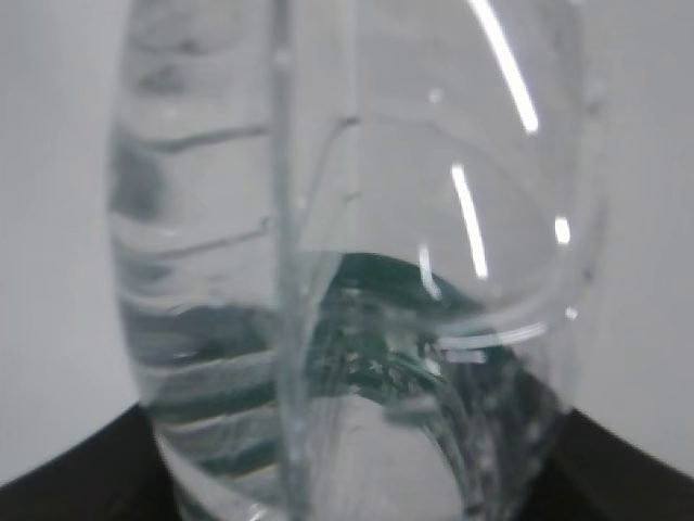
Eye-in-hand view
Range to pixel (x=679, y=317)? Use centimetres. 21.0 cm
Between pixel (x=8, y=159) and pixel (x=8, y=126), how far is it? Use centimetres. 1.3 cm
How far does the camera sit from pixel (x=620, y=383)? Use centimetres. 21.8 cm
